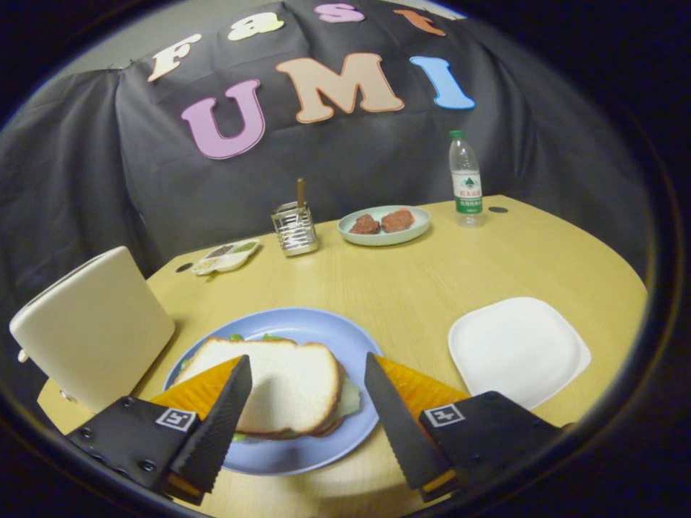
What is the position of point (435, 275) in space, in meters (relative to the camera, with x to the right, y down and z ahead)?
(0.133, 0.027, 0.331)

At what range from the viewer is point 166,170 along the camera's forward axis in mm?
656

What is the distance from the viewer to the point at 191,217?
0.752 metres

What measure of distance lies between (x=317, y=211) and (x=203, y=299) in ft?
1.753

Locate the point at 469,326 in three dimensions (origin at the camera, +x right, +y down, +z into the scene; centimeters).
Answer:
(12.9, 7.6, 20.8)

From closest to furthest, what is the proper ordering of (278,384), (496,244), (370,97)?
1. (278,384)
2. (496,244)
3. (370,97)

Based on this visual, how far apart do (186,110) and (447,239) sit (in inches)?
40.01

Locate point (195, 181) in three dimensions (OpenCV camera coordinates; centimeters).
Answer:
(-54.2, -34.1, 70.4)

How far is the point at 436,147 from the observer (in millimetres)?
695

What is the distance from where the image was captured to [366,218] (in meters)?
0.597

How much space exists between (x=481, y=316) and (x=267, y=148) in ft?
2.619

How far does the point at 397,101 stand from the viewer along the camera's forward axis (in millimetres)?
621

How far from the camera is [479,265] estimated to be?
0.329 meters

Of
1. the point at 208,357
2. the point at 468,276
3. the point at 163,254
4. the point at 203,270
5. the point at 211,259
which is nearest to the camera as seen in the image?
the point at 208,357

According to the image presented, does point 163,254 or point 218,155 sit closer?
point 218,155

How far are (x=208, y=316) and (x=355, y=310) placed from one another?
0.786 feet

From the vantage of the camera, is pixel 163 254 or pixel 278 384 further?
pixel 163 254

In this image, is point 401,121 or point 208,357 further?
point 401,121

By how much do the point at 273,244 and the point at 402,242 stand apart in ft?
1.101

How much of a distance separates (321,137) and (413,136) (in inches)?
12.31

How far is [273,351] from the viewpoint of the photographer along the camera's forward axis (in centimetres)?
18.4

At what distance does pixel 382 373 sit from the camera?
0.117m

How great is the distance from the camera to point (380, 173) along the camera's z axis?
750mm
